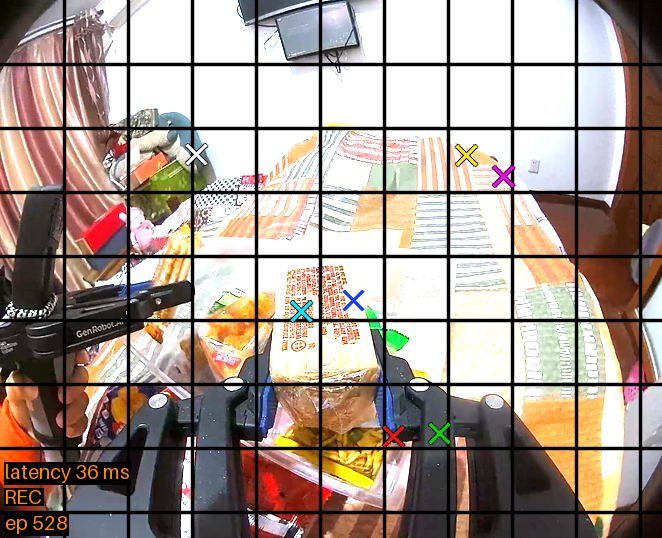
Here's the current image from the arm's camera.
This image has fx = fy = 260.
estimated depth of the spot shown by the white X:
137 centimetres
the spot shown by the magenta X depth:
41 centimetres
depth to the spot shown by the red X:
6 centimetres
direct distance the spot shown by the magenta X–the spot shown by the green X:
55 centimetres
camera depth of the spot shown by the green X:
5 centimetres
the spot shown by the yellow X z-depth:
48 centimetres
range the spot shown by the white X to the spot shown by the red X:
176 centimetres
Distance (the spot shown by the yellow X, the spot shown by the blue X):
57 centimetres
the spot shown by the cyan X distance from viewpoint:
10 centimetres
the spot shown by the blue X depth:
10 centimetres
